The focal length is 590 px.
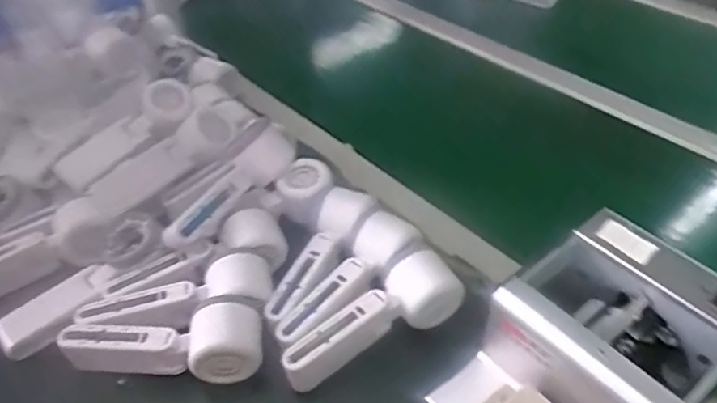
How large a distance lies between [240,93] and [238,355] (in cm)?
38.6

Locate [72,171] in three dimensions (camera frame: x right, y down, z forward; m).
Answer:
(-0.306, -0.032, 0.633)

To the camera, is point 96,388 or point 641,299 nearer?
point 641,299

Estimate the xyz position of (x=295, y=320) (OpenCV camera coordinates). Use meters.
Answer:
(-0.052, 0.099, 0.490)

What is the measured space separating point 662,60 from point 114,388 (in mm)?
1087

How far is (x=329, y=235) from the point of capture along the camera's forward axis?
0.554 meters

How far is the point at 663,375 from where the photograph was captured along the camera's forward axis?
1.343ft

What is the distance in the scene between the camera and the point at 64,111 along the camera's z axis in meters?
0.658

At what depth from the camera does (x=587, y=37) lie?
112.7 centimetres

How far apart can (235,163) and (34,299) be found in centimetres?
21.6

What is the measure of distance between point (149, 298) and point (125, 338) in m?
0.040

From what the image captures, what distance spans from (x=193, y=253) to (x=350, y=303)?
0.505ft

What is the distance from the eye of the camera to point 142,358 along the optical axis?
1.589 feet

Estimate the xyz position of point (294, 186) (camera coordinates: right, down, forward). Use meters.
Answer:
(-0.064, -0.015, 0.594)

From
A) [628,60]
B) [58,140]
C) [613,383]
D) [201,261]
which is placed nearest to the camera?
[613,383]

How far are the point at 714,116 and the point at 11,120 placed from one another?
1229 mm

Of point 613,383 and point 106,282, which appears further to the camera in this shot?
point 106,282

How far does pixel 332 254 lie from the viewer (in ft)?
1.768

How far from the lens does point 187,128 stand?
602 mm

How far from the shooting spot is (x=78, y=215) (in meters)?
0.566

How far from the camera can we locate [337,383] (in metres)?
0.489

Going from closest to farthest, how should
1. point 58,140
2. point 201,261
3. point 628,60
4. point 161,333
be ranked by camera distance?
point 161,333 → point 201,261 → point 58,140 → point 628,60

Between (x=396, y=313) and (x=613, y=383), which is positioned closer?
(x=613, y=383)
